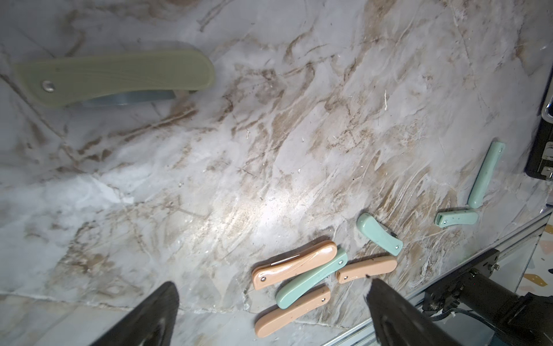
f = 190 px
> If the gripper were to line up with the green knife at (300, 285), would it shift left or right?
Right.
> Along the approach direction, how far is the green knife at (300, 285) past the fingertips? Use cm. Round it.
Something like 8 cm.
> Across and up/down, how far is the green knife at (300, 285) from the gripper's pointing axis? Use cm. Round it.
It's 3 cm right and 11 cm down in the gripper's frame.
